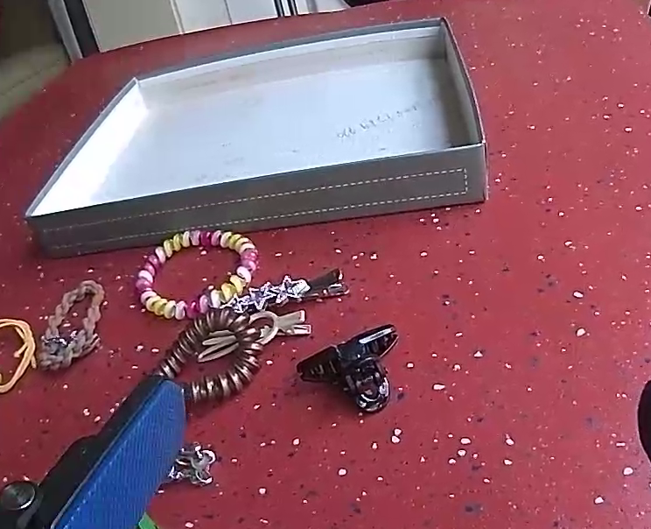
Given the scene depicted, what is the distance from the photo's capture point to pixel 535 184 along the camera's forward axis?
0.921 ft

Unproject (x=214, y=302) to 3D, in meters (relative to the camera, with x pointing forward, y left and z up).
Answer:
(0.264, 0.055, -0.019)

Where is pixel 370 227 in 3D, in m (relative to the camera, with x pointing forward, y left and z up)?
(0.288, -0.024, 0.020)

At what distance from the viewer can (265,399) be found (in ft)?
0.73

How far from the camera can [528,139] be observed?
313mm

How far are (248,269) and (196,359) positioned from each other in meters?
0.06

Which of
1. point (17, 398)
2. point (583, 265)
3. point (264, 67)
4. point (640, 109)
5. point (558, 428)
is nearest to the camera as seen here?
point (558, 428)

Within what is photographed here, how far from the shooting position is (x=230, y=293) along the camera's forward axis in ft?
0.87

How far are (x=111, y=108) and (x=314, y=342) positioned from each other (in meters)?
0.31

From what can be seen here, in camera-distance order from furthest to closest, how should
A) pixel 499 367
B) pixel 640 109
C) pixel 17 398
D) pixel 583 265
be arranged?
pixel 640 109
pixel 17 398
pixel 583 265
pixel 499 367

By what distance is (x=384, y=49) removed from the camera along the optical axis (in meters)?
0.43

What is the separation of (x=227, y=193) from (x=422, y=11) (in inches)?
14.43

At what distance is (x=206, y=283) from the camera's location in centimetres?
28.6

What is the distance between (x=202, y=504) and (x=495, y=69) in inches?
14.55

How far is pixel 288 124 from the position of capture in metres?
0.39

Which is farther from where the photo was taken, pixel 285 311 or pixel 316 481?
pixel 285 311

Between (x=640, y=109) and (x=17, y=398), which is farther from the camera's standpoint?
(x=640, y=109)

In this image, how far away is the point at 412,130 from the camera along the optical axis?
1.122 feet

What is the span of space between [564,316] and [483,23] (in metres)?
0.37

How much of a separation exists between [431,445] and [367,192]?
14.2 centimetres

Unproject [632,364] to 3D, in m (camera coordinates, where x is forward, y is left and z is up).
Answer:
(0.187, -0.120, -0.042)

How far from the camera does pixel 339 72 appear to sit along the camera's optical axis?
44.0cm

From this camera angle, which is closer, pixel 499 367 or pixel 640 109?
pixel 499 367
